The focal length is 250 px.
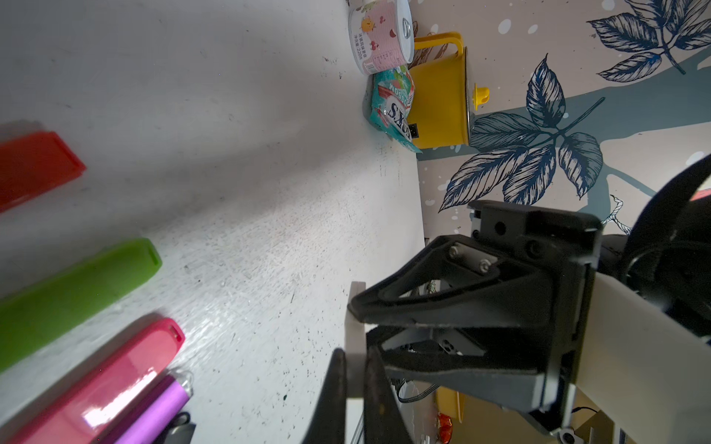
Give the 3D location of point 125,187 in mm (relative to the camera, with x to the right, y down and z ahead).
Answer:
(-102, -12, 111)

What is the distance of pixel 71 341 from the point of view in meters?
0.096

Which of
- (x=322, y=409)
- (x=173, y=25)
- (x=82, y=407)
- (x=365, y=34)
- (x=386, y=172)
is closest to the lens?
(x=322, y=409)

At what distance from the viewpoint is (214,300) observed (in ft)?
0.485

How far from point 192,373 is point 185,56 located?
16.2 centimetres

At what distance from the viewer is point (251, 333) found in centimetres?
17.0

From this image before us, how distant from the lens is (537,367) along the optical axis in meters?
0.109

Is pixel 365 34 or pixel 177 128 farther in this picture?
pixel 365 34

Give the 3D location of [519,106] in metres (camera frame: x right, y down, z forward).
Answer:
(0.358, -0.225, 0.538)

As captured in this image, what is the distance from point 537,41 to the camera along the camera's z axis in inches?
19.37

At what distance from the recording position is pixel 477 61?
1.799 ft

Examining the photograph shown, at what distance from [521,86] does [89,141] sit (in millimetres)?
667

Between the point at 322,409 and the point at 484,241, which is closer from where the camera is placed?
the point at 322,409

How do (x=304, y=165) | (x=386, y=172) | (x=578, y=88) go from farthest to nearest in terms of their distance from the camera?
(x=578, y=88), (x=386, y=172), (x=304, y=165)

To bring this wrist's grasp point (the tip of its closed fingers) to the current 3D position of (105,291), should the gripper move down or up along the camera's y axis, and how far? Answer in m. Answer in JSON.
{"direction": "up", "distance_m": 0.023}

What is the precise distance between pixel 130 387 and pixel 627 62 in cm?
75.1

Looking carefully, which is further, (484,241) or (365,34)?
(365,34)

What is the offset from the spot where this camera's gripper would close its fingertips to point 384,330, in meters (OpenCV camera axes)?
(0.015, 0.004, 0.033)

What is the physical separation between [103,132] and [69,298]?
63 millimetres

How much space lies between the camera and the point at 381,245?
395 mm

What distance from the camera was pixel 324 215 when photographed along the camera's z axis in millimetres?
253

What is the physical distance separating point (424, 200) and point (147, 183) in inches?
26.15

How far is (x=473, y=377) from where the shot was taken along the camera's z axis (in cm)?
10.6

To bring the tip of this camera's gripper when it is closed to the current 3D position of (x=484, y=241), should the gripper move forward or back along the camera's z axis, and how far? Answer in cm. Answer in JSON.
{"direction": "forward", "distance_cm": 4.6}

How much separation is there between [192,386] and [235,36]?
0.656ft

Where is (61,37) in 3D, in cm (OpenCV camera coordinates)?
(-11.2, -6.4, 9.5)

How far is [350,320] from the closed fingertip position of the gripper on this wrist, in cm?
1.4
